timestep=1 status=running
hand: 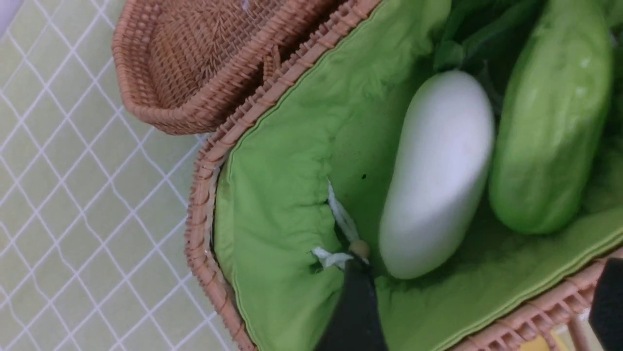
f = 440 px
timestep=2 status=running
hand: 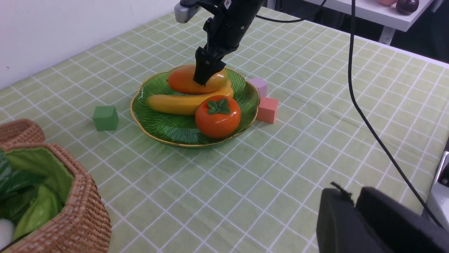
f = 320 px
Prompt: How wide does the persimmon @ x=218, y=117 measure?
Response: A grasp on the persimmon @ x=218, y=117 requires a jaw opening of about 3.4 in.

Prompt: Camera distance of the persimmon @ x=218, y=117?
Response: The distance from the camera to the persimmon @ x=218, y=117 is 23.1 in.

